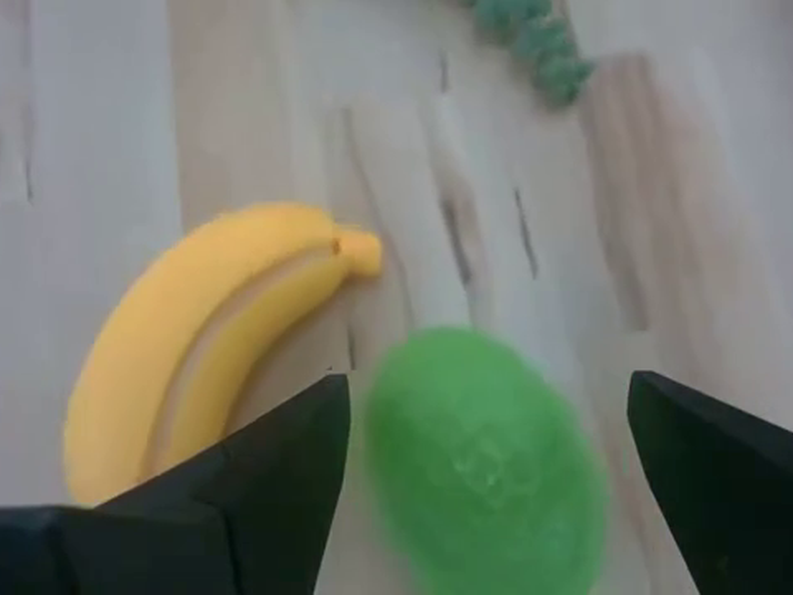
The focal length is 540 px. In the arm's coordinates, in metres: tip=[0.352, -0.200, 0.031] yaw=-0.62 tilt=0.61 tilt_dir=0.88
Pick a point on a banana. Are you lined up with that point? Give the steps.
Banana: at (207, 372)
Going straight down, the gripper lands at: (480, 399)
Offset right in the picture ≈ -0.064 m
Offset up in the picture ≈ 0.005 m
Picture right, in the arm's axes = (cos(yaw), sin(yaw)) = (cos(-0.62), sin(-0.62)) = (0.814, -0.581)
Picture up, in the arm's axes = (-sin(yaw), cos(yaw)) = (0.581, 0.814)
Move = offset right × picture right + offset up × picture up = -0.064 × (0.814, -0.581) + 0.005 × (0.581, 0.814) = (-0.049, 0.041) m
Goal = tip + move = (0.352, -0.200) + (-0.049, 0.041) = (0.303, -0.159) m
Length of the move = √((-0.049)² + 0.041²) = 0.064 m
Lined up (within 0.02 m)? 0.064 ≥ 0.02, so no
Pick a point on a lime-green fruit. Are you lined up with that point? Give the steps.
Lime-green fruit: at (479, 455)
Going straight down, the gripper lands at: (480, 399)
Offset right in the picture ≈ 0.000 m
Offset up in the picture ≈ -0.014 m
Picture right, in the arm's axes = (cos(yaw), sin(yaw)) = (cos(-0.62), sin(-0.62)) = (0.814, -0.581)
Picture up, in the arm's axes = (-sin(yaw), cos(yaw)) = (0.581, 0.814)
Move = offset right × picture right + offset up × picture up = 0.000 × (0.814, -0.581) + (-0.014) × (0.581, 0.814) = (-0.008, -0.011) m
Goal = tip + move = (0.352, -0.200) + (-0.008, -0.011) = (0.344, -0.211) m
Length of the move = √((-0.008)² + (-0.011)²) = 0.014 m
Lined up (within 0.02 m)? 0.014 < 0.02, so yes
